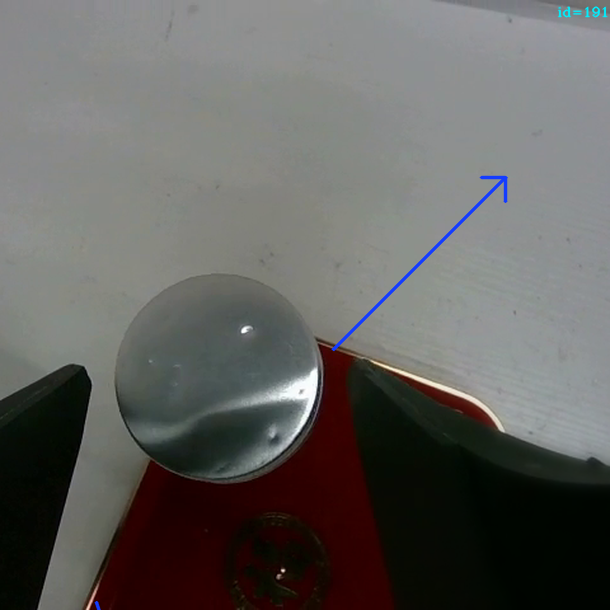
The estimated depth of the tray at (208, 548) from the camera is 27 centimeters.
